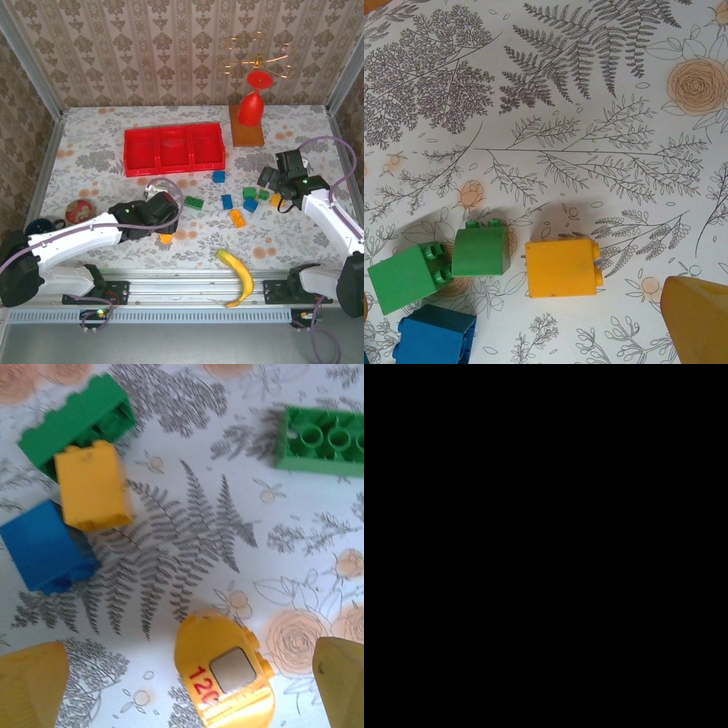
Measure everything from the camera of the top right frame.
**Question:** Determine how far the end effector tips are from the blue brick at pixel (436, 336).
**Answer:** 111 mm.

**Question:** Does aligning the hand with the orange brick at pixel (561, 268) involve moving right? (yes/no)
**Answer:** Yes.

